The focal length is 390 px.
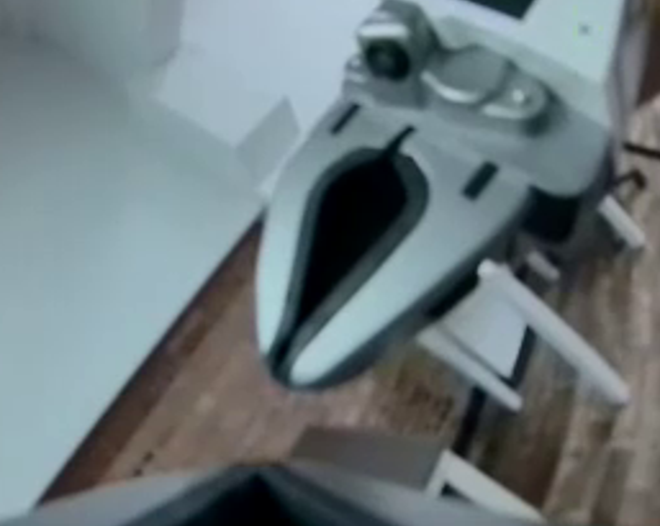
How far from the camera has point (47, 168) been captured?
46.36 inches

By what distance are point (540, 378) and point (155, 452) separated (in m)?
1.51

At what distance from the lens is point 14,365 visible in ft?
3.01

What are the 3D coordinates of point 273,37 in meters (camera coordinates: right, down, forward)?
(-0.267, -1.225, 1.912)

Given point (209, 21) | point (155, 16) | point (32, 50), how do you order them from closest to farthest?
point (155, 16) < point (32, 50) < point (209, 21)

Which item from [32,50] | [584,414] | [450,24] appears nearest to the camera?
[450,24]

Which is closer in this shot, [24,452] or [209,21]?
[24,452]

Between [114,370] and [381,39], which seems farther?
[114,370]

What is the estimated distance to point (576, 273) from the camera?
5.658 feet

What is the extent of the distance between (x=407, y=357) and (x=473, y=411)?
0.41 m

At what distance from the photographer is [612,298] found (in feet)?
4.69

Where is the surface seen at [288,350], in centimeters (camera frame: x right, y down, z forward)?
(-1.3, 3.0, 12.8)

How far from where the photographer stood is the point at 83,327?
41.39 inches

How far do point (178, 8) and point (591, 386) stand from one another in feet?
6.54

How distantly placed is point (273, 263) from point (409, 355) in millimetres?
1601

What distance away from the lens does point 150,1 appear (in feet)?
3.34

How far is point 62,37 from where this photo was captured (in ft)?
4.19

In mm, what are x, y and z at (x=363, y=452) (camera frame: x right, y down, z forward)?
(95, 475, 923)

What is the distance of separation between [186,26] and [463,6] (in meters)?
2.12

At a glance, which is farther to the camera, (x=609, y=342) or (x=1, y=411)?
(x=609, y=342)

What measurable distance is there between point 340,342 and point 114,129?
159.8 centimetres

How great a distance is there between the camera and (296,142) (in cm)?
159.9

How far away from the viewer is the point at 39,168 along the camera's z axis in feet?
3.82
